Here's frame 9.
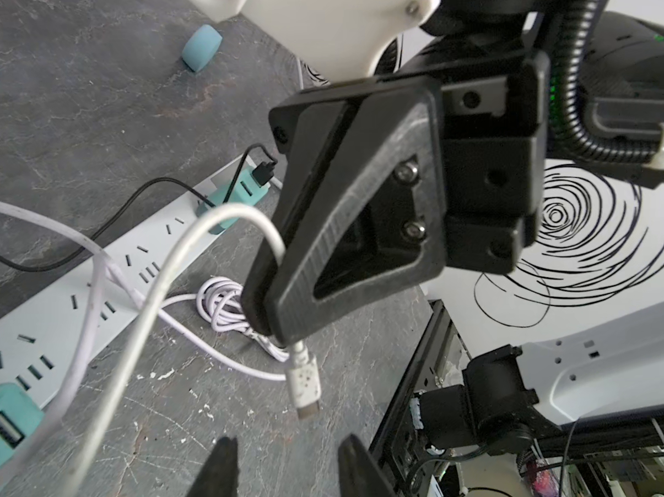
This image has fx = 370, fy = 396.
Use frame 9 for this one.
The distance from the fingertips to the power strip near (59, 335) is 0.150 m.
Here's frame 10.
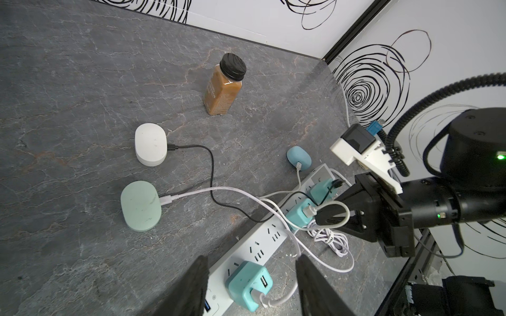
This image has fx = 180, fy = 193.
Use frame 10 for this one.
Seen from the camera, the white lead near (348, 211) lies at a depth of 0.248 m.
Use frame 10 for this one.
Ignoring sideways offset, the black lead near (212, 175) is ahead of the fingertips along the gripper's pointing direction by 0.202 m.
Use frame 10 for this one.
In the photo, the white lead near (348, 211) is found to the right of the gripper.
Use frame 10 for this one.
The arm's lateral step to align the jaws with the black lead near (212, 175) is 0.067 m left.
